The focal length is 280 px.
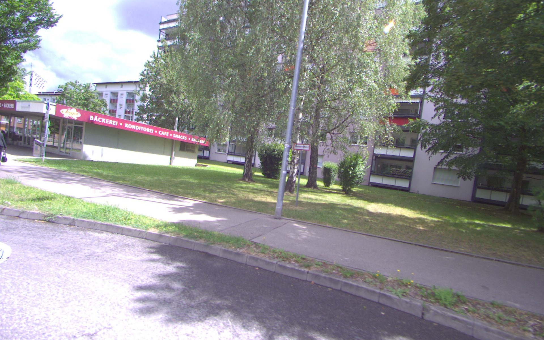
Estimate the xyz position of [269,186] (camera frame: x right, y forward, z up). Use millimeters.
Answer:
(-240, 15996, -478)

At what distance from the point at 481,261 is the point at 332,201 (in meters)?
7.23

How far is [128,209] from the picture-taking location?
6.50 m

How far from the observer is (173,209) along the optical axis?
7184mm

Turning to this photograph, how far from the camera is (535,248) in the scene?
744cm

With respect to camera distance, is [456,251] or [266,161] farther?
[266,161]

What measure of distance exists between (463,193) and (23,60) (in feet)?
95.7

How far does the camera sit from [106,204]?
612 centimetres

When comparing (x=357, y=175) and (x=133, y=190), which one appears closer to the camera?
(x=133, y=190)

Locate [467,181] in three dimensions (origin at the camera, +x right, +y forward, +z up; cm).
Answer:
(1681, 2423, -34)

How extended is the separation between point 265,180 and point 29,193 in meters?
14.1

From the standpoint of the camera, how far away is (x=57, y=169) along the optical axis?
1234 cm

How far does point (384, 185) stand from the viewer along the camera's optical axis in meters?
26.9

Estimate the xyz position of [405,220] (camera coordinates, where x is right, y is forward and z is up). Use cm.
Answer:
(455, 963, -143)

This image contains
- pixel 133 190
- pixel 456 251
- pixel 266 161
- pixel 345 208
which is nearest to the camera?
pixel 456 251

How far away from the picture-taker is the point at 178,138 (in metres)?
26.0

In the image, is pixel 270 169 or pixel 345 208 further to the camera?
pixel 270 169

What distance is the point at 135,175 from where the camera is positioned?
43.6 feet

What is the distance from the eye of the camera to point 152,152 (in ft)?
81.3

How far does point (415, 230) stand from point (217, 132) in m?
6.36

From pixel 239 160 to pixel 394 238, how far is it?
32051 millimetres

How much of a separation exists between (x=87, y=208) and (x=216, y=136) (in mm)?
3924

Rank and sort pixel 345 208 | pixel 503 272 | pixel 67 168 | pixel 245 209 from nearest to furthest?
pixel 503 272, pixel 245 209, pixel 345 208, pixel 67 168
